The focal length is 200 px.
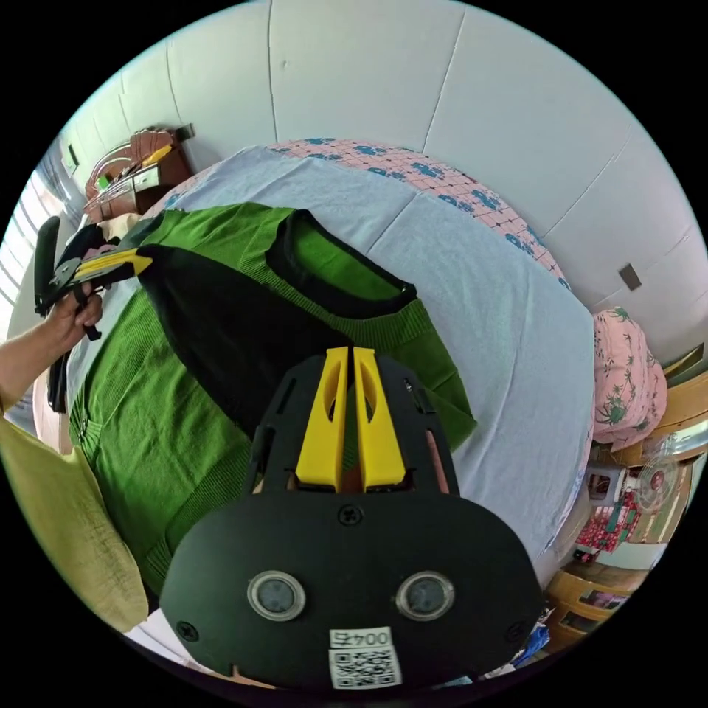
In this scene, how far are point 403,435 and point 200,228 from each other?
1.504 feet

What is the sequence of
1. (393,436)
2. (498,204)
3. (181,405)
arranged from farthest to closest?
(498,204), (181,405), (393,436)

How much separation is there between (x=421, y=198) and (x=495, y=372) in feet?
1.22

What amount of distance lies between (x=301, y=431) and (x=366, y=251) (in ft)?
0.92

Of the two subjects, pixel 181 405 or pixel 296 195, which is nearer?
pixel 181 405

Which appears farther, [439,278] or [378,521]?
[439,278]

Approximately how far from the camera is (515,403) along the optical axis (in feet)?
0.76

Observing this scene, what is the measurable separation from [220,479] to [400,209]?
0.50 m

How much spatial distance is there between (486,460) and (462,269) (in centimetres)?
28.4

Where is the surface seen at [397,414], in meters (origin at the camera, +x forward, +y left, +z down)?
(0.078, -0.018, 0.023)

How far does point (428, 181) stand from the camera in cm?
37.3

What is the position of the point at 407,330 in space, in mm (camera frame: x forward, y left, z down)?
(238, -64, -32)

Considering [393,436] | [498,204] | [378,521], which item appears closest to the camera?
[378,521]

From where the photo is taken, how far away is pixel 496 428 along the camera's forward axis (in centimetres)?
21.9

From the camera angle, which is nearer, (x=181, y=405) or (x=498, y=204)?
(x=181, y=405)

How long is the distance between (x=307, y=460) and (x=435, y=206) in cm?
47.3

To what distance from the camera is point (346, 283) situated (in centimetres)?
25.6

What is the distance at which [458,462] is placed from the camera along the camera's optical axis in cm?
20.4

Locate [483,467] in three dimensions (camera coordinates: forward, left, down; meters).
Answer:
(0.203, -0.162, 0.137)

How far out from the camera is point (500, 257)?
31.1cm

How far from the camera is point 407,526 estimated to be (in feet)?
0.14

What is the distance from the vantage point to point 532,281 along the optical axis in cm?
30.4

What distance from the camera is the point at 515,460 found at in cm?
20.6
